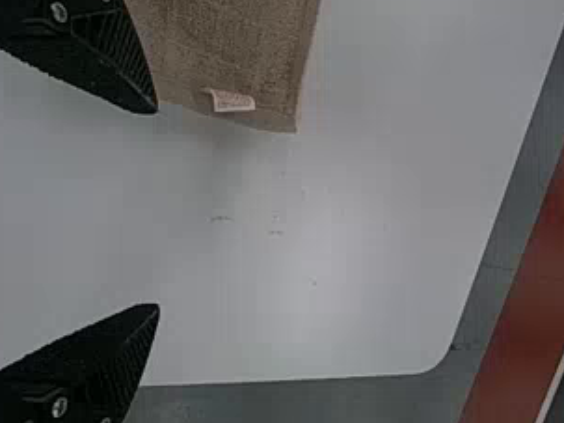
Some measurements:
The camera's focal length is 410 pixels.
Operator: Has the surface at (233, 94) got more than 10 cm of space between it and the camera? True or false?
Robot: true
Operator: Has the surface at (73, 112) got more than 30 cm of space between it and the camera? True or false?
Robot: false
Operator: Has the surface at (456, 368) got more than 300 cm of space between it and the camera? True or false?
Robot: false
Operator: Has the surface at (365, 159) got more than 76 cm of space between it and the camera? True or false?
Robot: false
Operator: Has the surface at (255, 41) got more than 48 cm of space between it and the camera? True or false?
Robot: false
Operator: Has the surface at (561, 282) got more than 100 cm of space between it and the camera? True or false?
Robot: true
